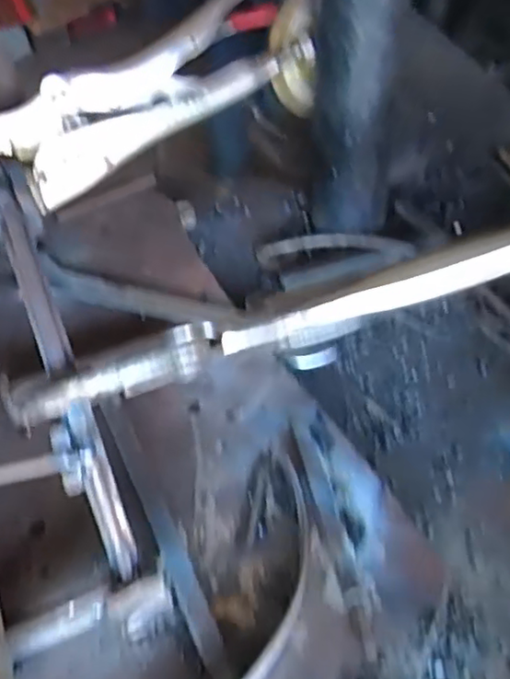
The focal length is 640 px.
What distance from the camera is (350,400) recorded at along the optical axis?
0.36m

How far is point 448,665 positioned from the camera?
0.26m

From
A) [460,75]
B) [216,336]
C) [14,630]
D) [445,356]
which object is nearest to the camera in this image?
[216,336]

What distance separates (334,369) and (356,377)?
14mm

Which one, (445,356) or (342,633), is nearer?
(342,633)

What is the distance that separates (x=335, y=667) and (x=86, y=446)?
13.4 cm

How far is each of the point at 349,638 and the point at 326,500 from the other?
5.9 centimetres

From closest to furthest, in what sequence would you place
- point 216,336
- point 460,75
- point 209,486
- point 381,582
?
point 216,336
point 381,582
point 209,486
point 460,75

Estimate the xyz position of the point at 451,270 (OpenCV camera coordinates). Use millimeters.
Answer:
(68, -24, 221)

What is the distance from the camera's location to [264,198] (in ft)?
1.61

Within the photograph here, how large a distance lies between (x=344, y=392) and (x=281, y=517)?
0.324 ft

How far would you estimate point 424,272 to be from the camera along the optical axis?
223 mm

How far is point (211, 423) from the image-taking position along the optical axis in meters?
0.33

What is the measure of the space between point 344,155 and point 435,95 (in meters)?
0.09

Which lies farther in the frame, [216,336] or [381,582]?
[381,582]

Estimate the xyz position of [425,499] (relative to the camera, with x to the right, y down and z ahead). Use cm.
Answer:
(8.6, 8.1, 31.7)

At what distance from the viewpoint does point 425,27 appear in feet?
1.49

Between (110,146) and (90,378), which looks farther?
(110,146)

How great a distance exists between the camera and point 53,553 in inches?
11.21

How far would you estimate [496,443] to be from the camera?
33.6cm

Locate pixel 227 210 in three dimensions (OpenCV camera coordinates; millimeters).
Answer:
(-20, -97, 485)

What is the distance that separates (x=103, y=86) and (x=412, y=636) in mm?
283

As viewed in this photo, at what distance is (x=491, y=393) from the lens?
0.36 meters
